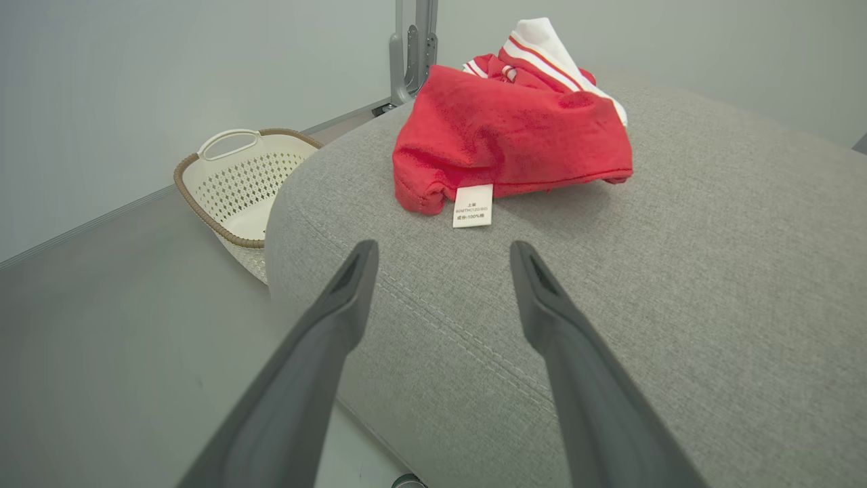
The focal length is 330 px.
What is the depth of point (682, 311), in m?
0.18
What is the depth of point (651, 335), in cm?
17.0
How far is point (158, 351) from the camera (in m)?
0.42
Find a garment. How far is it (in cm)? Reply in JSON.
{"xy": [516, 126], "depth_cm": 18.6}
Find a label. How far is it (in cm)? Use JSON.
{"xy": [474, 198], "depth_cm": 21.8}
